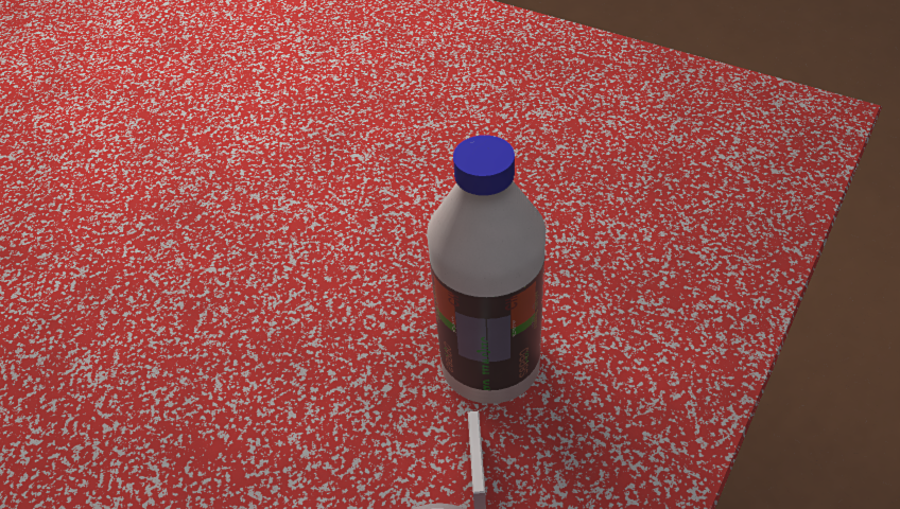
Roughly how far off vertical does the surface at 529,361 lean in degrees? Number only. 0
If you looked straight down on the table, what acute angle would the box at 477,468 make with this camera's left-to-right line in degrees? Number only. 87
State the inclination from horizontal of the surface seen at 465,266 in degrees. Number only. 63
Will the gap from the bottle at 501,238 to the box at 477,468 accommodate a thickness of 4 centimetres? No.
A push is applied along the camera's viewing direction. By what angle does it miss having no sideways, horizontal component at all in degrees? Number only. 42
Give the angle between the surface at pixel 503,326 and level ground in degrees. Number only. 90
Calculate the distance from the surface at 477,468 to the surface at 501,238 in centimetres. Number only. 13
